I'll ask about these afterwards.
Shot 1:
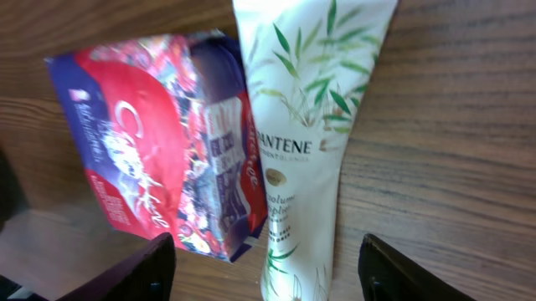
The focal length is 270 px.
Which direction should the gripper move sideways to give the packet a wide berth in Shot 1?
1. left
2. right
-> 2
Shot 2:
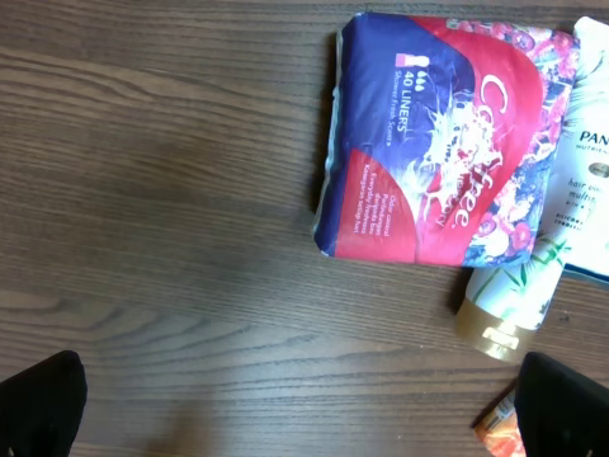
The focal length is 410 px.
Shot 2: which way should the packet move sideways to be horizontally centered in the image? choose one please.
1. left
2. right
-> 1
